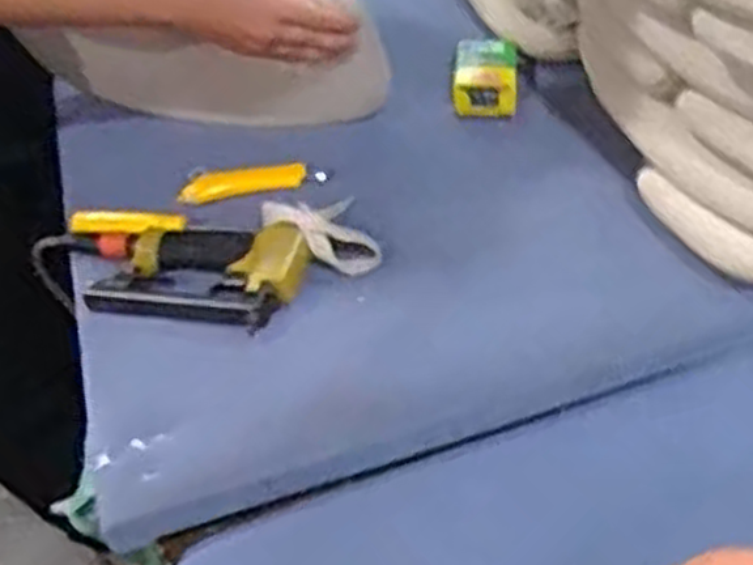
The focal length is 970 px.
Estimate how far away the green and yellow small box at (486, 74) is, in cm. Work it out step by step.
Edges: (487, 38), (487, 118)
True size ~ 9.8 cm
Size in pixels = 118 - 38 = 80 px
Depth = focal length * true size / size in pixels = 970 * 9.8 / 80 = 118.8 cm
